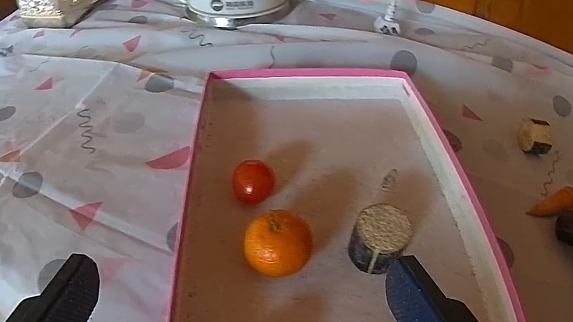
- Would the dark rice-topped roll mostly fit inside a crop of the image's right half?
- Yes.
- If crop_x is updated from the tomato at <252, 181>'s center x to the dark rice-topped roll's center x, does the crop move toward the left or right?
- Right.
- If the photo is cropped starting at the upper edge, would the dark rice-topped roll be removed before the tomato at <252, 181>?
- No.
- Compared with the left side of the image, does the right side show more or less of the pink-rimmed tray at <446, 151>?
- More.
